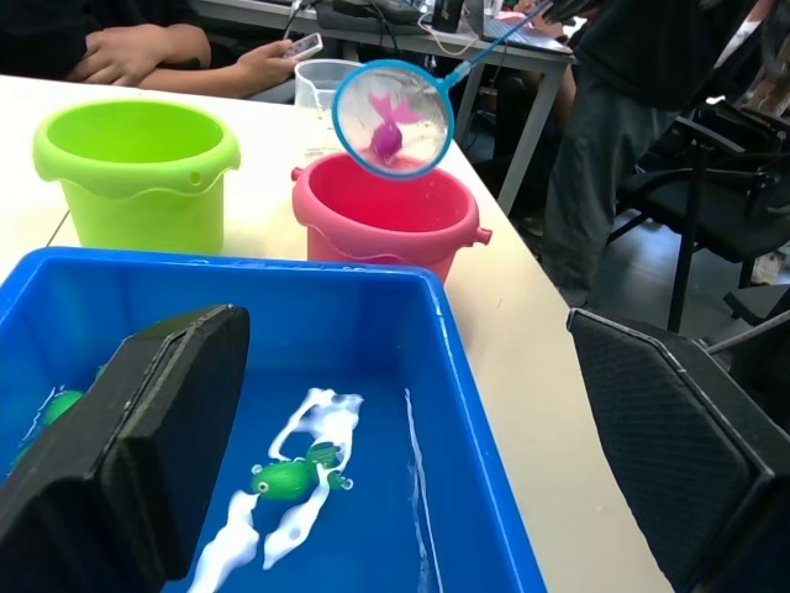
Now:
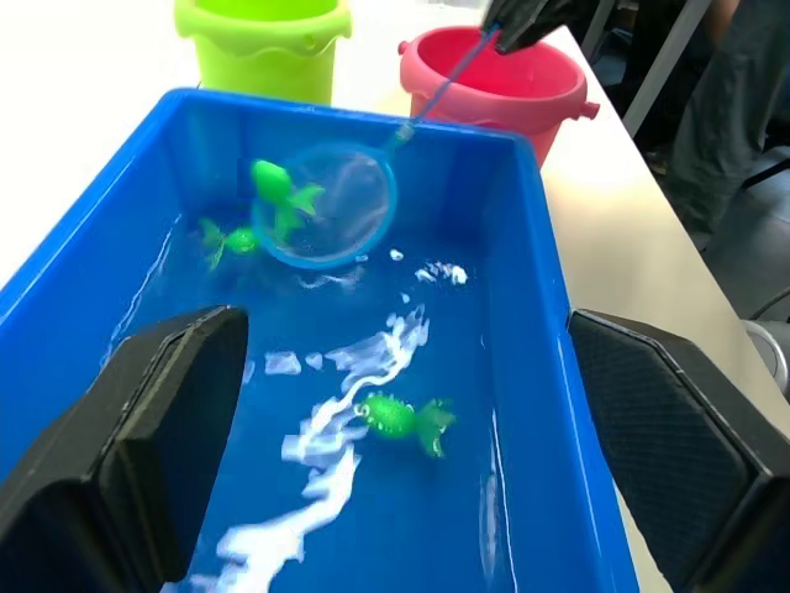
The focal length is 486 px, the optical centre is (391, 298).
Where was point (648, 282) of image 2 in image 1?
[556, 383]
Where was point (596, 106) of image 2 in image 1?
[489, 232]
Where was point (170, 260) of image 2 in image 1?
hidden
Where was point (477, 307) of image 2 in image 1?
[400, 450]
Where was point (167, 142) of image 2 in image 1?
[29, 316]
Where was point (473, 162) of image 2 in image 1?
[379, 300]
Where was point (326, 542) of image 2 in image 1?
out of view
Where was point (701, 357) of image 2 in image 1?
on the gripper
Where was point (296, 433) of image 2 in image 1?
out of view
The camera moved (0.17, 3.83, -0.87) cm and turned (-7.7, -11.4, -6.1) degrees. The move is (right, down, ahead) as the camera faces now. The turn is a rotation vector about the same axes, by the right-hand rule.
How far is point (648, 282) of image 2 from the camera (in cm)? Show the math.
Same point in image 1: (556, 383)
Lens distortion: small
With the camera's turn undone = (556, 383) rotated by (7.7, 11.4, 6.1) degrees = (661, 345)
Shift in y = 345 − 282 = 63 px
Pixels from centre = 345 − 298 = 47 px
Depth = (focal length × move down − pixels from centre × move ahead) / shift = (486 × 3.83 − 47 × (-0.87)) / 63 = (1861.38 − (-40.89)) / 63 = 1902.27 / 63 = 30.2 cm
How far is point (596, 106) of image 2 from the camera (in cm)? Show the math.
Same point in image 1: (489, 232)
Lens distortion: small
With the camera's turn undone = (489, 232) rotated by (7.7, 11.4, 6.1) degrees = (611, 174)
Shift in y = 174 − 106 = 68 px
Pixels from centre = 174 − 298 = -124 px
Depth = (focal length × move down − pixels from centre × move ahead) / shift = (486 × 3.83 − (-124) × (-0.87)) / 68 = (1861.38 − 107.88) / 68 = 1753.5 / 68 = 25.8 cm
